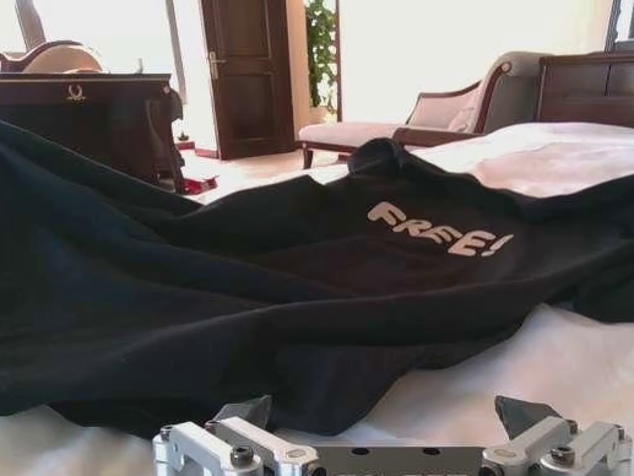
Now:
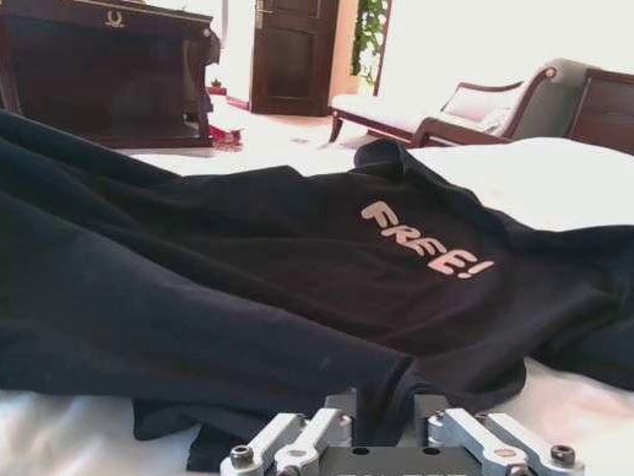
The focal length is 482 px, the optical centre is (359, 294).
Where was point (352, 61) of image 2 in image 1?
[311, 94]
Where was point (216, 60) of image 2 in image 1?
[180, 116]
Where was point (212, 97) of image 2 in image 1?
[182, 152]
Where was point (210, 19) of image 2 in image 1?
[168, 76]
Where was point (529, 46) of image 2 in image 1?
[479, 47]
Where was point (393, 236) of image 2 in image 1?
[405, 230]
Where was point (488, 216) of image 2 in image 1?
[494, 195]
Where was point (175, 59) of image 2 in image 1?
[140, 121]
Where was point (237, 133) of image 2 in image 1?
[212, 181]
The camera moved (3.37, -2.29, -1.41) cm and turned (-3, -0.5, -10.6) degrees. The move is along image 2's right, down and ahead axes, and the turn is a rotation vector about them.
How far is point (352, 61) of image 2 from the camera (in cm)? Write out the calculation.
Match in image 1: (311, 94)
Lens distortion: small
With the camera's turn undone = (311, 94) rotated by (3, 0.5, 10.6) degrees = (355, 59)
Shift in x = 355 - 352 = 3 px, too small to triangulate
Depth by eye ≈ 529.3 cm
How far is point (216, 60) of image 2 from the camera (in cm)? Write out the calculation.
Match in image 1: (180, 116)
Lens distortion: small
With the camera's turn undone = (180, 116) rotated by (3, 0.5, 10.6) degrees = (220, 57)
Shift in x = 220 - 216 = 4 px, too small to triangulate
Depth by eye ≈ 359.8 cm
